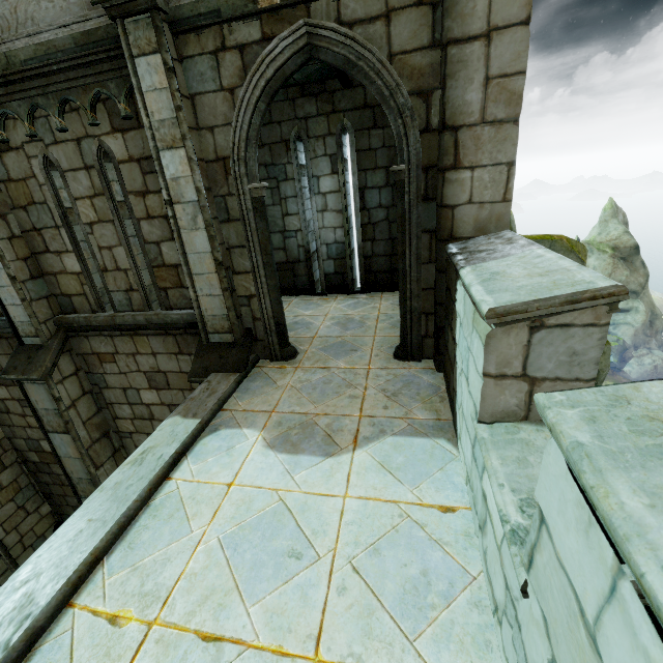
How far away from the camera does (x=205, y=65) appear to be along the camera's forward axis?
3.78 meters

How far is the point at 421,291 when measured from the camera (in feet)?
14.0

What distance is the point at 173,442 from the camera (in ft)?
11.6

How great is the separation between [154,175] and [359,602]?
535 centimetres

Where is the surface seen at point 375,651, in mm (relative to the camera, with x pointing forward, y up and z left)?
(1855, -1789, -246)

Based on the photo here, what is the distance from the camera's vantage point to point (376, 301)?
7.24m

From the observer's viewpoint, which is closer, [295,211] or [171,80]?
[171,80]

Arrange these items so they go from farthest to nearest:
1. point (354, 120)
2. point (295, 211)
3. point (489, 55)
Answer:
point (295, 211)
point (354, 120)
point (489, 55)

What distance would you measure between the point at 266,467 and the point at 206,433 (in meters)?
0.99

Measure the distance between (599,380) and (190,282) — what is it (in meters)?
7.34

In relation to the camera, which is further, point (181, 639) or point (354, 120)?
point (354, 120)

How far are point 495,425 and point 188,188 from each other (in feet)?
14.1

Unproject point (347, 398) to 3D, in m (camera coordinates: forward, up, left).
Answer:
(4.08, -0.82, -0.20)

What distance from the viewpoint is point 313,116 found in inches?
262

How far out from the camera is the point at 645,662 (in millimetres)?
674

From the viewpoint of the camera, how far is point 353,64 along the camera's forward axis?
3557 millimetres

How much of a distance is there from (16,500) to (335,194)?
34.5ft

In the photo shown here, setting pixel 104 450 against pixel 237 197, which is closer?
pixel 237 197

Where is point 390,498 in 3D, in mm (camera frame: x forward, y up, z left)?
(2732, -1379, -482)

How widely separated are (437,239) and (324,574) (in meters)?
3.34

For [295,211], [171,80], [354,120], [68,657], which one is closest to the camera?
[68,657]

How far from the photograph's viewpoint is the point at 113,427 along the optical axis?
6.97 m

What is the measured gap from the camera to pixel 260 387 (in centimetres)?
452
